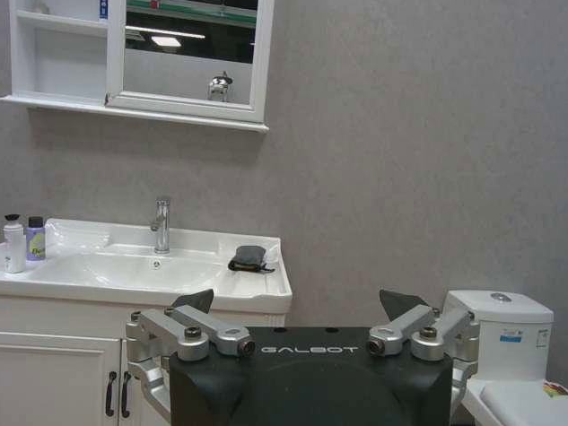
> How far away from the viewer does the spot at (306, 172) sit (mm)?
1180 mm.
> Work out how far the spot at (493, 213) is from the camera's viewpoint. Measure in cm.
124.6 cm.
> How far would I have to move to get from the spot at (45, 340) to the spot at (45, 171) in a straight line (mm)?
595 mm.
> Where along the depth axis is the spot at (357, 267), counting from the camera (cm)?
124.7 cm.
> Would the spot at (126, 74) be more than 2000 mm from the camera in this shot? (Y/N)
N.
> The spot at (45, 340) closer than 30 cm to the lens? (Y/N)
N.
